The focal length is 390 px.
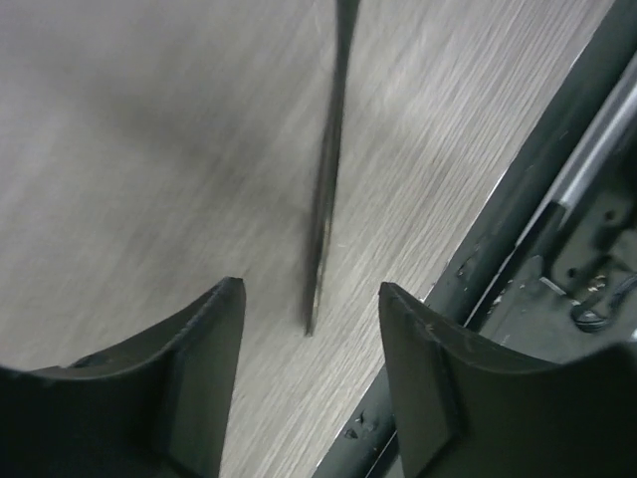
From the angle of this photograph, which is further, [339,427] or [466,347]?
[339,427]

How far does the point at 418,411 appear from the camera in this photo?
9.4 centimetres

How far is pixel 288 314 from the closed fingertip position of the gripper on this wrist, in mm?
60

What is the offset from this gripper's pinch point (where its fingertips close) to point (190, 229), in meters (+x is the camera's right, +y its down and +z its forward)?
(-0.058, -0.024, 0.036)

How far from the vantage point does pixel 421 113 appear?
0.664 feet

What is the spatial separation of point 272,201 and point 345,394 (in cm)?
11.6

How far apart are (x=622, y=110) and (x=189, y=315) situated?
0.273 m

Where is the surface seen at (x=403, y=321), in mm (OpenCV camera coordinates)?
(23, 22, 108)

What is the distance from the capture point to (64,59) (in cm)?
16.1

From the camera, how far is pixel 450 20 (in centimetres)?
19.8

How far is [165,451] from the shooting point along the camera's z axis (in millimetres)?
72

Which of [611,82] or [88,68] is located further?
[611,82]

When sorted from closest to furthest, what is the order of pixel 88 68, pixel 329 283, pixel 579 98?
pixel 88 68
pixel 329 283
pixel 579 98

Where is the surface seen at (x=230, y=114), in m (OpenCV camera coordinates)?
(-0.041, -0.059, 0.181)

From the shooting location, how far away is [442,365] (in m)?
0.077

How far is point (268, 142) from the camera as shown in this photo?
0.613ft

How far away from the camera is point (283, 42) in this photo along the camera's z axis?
0.593 ft

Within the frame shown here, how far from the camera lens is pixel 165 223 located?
0.598 feet

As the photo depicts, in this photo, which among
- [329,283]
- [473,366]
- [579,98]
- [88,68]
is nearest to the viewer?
[473,366]

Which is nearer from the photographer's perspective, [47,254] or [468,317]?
[47,254]

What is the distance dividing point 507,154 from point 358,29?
106 millimetres

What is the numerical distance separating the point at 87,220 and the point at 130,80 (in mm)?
65

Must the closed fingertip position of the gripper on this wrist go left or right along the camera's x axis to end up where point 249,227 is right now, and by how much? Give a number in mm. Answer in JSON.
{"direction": "left", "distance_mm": 31}

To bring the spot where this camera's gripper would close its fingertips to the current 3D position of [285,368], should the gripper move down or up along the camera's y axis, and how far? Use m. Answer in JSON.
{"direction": "down", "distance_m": 0.050}

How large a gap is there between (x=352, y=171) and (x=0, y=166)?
156mm

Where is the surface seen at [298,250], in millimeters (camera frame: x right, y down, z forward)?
(-11, 5, 200)

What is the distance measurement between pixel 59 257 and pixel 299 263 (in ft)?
0.361
